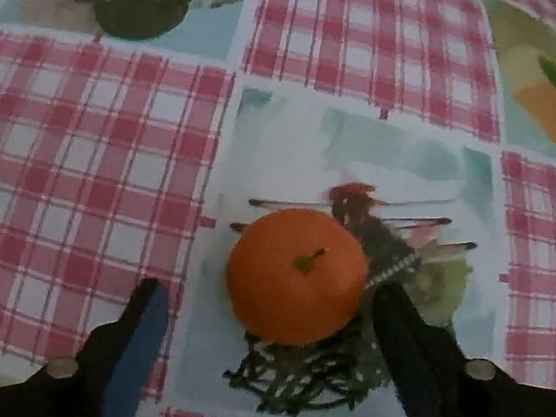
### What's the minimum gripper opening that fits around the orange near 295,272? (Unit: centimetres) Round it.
4 centimetres.

